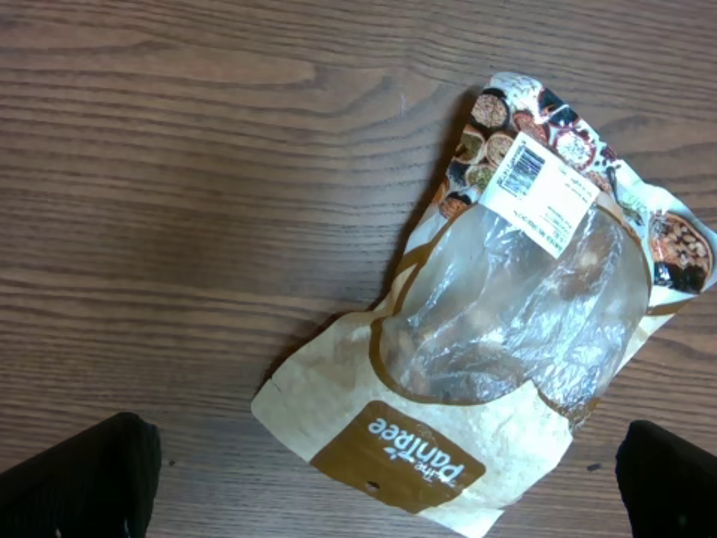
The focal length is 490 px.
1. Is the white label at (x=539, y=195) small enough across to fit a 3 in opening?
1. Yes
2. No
1
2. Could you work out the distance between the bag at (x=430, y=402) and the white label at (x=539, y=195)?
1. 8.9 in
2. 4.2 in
2
